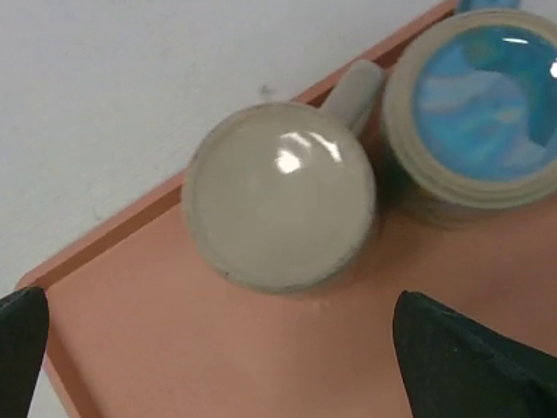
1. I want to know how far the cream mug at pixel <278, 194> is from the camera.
The depth is 8.7 inches.
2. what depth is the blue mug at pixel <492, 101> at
Somewhere near 9.4 inches.
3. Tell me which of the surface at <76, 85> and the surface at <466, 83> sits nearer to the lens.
The surface at <466, 83> is in front.
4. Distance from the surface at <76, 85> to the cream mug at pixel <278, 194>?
That's roughly 9.8 inches.
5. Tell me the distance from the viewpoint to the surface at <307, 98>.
Its depth is about 13.6 inches.
